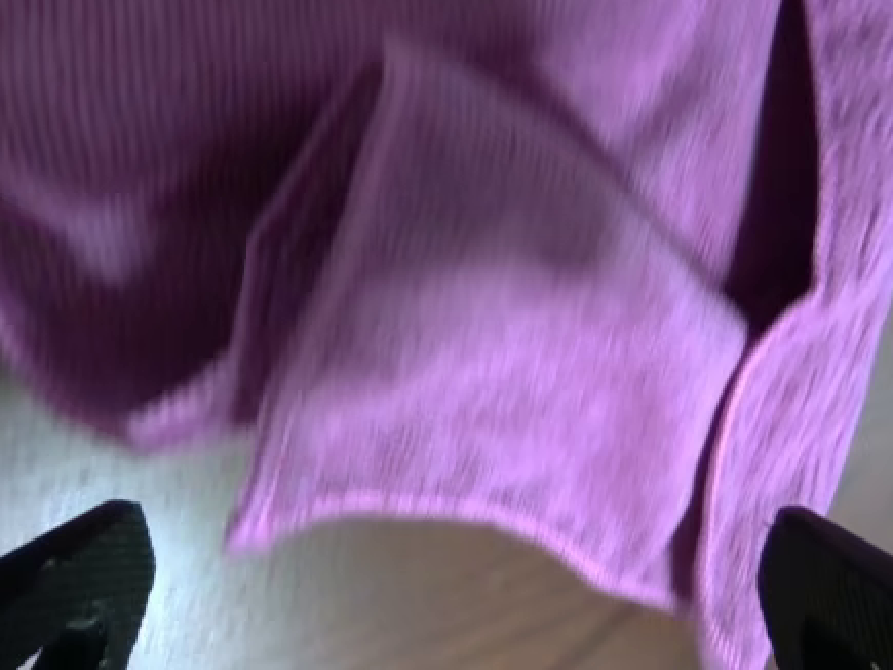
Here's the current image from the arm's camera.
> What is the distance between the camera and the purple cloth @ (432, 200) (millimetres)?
Approximately 115 mm.
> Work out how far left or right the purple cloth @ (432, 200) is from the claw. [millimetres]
2 mm to the left.
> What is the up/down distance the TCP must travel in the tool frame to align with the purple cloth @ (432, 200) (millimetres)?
37 mm up.
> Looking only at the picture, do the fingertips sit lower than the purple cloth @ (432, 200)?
Yes.
